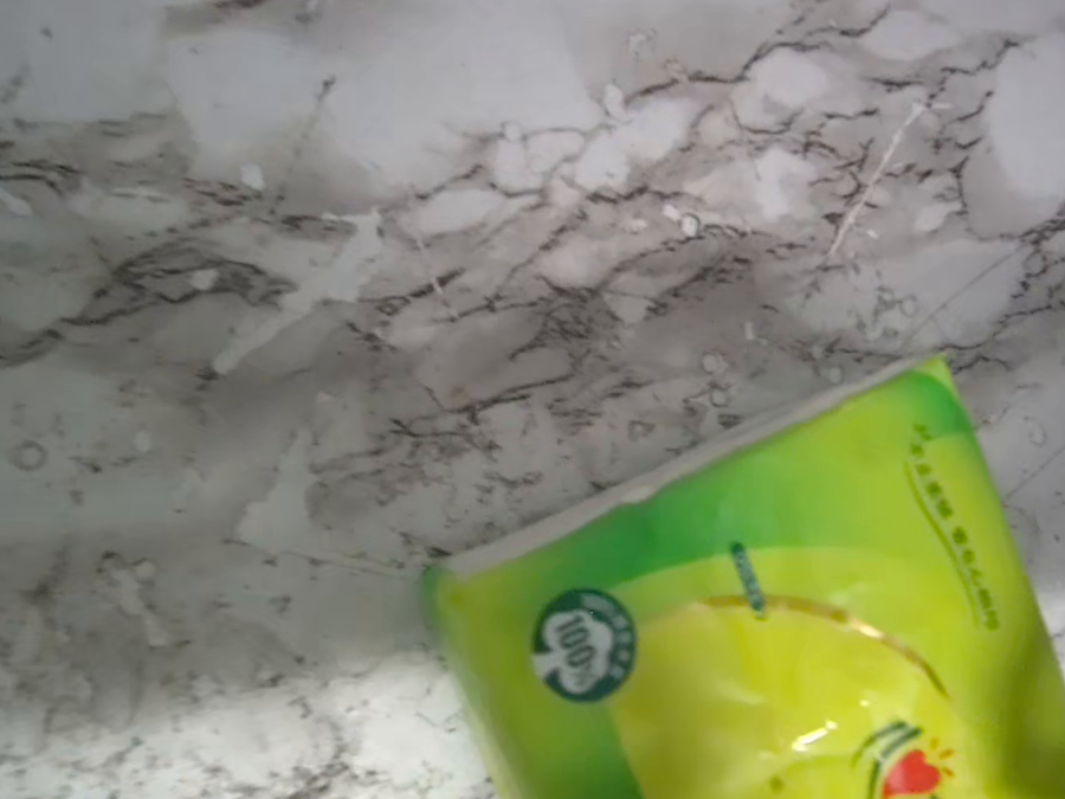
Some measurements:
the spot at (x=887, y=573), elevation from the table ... 2.7 inches.
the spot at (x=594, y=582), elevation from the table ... 2.4 inches.
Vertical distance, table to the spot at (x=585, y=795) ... 2.4 inches.
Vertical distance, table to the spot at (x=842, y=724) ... 2.7 inches.
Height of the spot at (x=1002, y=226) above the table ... 0.0 inches.
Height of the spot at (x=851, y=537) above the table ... 2.6 inches.
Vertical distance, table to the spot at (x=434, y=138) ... 0.0 inches.
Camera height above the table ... 7.0 inches.
